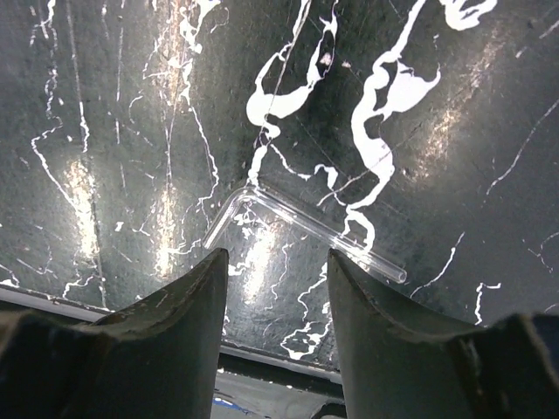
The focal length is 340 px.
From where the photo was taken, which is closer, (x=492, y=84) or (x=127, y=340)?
(x=127, y=340)

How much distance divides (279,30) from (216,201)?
80 millimetres

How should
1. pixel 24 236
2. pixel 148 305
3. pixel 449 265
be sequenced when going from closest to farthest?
pixel 148 305, pixel 449 265, pixel 24 236

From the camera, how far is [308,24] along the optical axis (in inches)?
4.36

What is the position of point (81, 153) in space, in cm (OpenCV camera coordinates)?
(-9.2, -2.7, 15.5)

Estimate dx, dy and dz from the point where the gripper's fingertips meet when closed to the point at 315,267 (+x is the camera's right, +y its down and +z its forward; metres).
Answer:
(0.019, 0.010, 0.035)

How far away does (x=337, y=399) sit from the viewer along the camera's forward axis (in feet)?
0.92

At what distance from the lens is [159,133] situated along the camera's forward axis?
0.14 metres

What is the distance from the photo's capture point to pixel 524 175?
5.31 inches

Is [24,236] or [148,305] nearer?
[148,305]

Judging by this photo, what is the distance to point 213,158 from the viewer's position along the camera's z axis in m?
0.15

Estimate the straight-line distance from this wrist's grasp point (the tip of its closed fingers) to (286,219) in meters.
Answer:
0.02

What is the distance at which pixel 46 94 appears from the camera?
13.8 centimetres

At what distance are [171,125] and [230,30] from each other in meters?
0.05

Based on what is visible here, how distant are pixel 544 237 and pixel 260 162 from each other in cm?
13.2

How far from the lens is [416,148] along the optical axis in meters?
0.13

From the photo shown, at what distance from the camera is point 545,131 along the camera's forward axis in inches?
4.83

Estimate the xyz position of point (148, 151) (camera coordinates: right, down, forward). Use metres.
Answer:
(-0.059, -0.027, 0.150)

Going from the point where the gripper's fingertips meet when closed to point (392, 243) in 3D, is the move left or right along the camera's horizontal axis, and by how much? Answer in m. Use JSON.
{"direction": "right", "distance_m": 0.055}

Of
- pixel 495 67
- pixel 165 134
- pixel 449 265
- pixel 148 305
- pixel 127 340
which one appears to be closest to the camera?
pixel 127 340

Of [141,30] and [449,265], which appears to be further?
[449,265]

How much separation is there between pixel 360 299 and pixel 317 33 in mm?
85

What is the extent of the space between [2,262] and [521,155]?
291 mm

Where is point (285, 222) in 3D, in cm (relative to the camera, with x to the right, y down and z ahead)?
(0.1, 0.4, 16.6)

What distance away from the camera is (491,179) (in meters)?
0.14

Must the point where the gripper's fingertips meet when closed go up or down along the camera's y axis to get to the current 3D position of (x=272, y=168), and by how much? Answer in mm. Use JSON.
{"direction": "up", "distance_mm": 38}

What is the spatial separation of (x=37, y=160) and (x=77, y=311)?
0.428 feet
